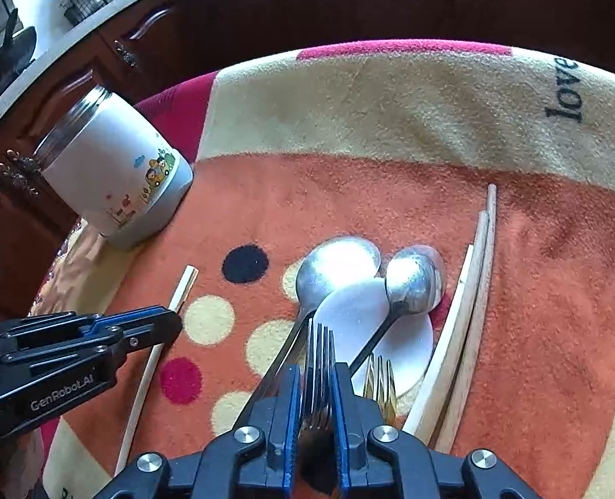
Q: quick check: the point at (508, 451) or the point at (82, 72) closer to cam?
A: point at (508, 451)
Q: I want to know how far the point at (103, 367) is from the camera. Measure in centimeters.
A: 10.8
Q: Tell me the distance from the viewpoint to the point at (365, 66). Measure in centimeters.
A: 19.5
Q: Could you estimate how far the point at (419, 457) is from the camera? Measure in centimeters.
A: 6.0
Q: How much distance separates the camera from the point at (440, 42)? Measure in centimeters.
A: 16.9
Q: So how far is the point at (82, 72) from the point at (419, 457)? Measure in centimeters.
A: 96.9
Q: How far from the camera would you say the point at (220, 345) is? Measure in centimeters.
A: 16.7
